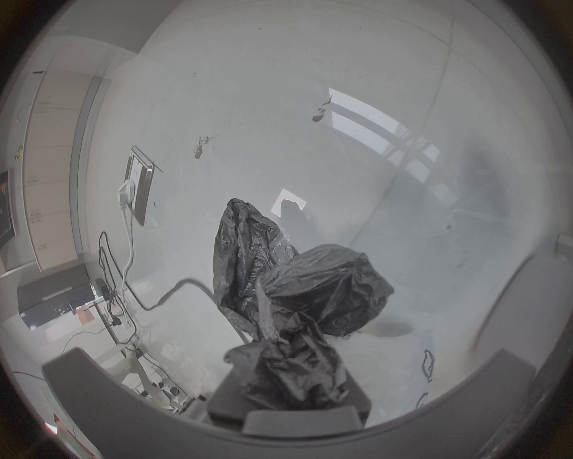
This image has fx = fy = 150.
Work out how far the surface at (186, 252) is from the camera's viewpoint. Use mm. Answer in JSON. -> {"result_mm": 194}
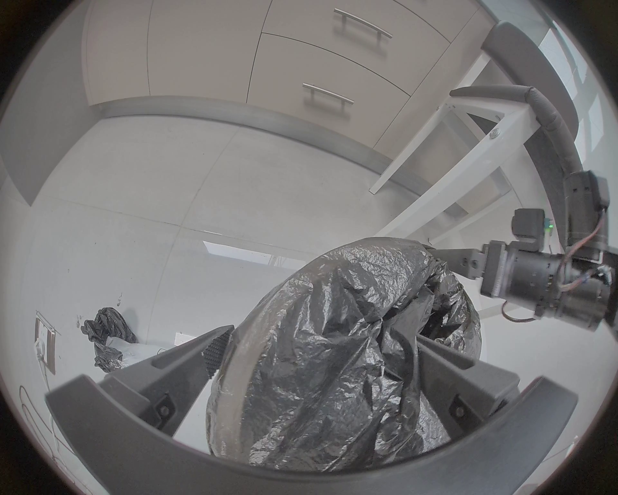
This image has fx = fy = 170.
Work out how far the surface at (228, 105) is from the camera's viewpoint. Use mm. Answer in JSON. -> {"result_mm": 435}
